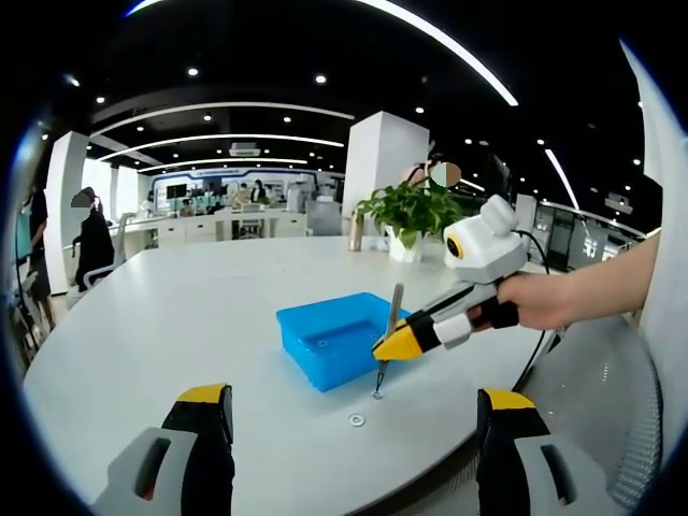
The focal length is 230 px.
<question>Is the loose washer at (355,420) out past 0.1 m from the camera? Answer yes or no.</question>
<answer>yes</answer>
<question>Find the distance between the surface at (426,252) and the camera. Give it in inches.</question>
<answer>That's 42.3 in.</answer>
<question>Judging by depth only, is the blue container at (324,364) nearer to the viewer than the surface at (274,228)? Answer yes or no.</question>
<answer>yes</answer>
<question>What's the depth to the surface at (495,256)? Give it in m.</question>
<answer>0.176 m or so.</answer>
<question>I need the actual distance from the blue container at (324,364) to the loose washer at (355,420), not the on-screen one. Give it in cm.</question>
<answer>About 6.7 cm.</answer>
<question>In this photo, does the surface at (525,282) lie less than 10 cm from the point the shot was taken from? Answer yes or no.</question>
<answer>no</answer>
